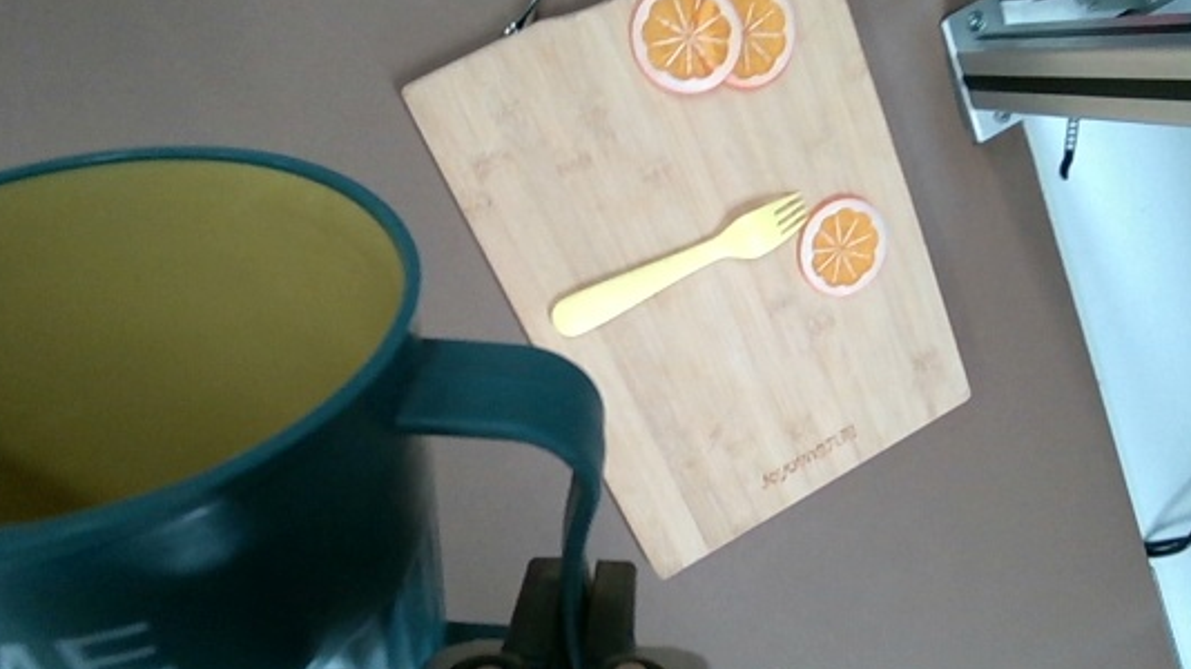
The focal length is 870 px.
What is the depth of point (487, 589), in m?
0.526
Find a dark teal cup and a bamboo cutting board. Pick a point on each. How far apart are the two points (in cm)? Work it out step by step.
Dark teal cup: at (177, 384), depth ≈ 15.0 cm
Bamboo cutting board: at (748, 384), depth ≈ 52.1 cm
Difference across the image ≈ 15.2 cm
Depth difference = 52.1 − 15.0 = 37.1 cm
Distance = √(difference across the image² + depth difference²) = √(15.2² + 37.1²) = 40.1 cm
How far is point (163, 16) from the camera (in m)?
0.398
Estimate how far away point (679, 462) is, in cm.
52.2
